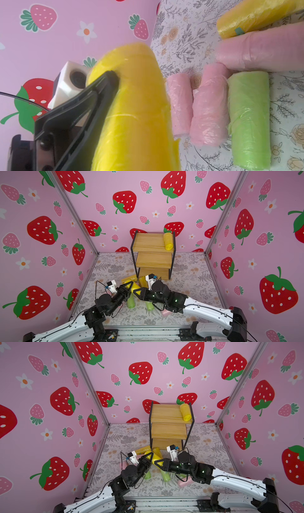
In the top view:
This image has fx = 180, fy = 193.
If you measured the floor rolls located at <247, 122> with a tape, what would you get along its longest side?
14 centimeters

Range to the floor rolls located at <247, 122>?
27 centimeters

